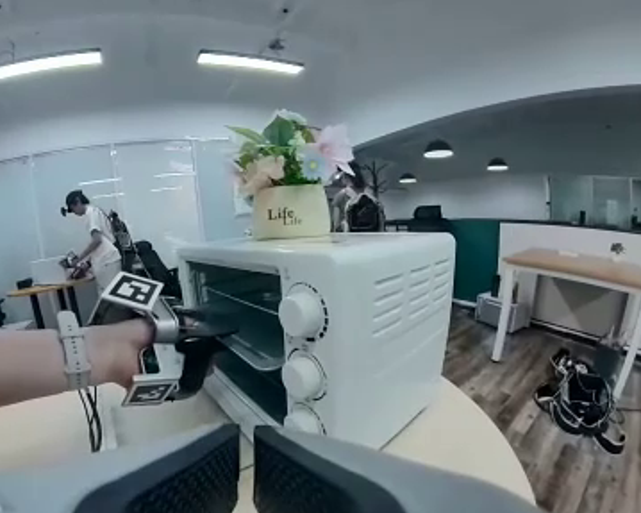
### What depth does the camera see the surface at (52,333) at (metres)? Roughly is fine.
roughly 0.18m

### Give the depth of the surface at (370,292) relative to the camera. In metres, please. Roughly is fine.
roughly 0.24m

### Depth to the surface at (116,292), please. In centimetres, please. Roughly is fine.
roughly 26cm

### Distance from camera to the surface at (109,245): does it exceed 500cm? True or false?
false

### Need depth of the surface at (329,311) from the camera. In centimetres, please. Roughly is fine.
roughly 22cm

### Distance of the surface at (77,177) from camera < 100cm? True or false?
false

